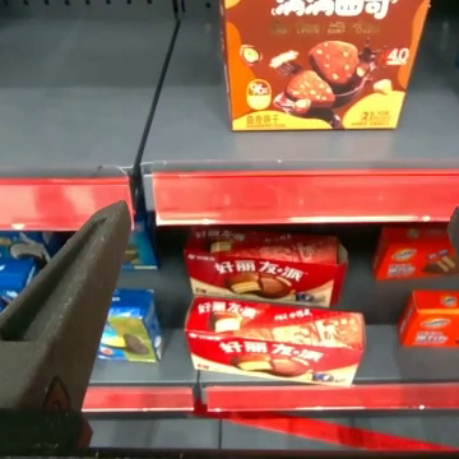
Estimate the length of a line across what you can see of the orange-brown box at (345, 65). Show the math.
True span ≈ 13.6 cm
Edge pixels: (225, 65), (412, 65)
Apparent span = 412 − 225 = 187 px
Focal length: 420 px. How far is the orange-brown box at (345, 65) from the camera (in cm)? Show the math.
Distance from the camera = focal length × true span ÷ apparent span = 420 × 13.6 ÷ 187 = 30.5 cm
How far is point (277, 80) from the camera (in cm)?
30.9
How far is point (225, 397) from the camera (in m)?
0.616
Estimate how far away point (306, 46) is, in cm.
29.0
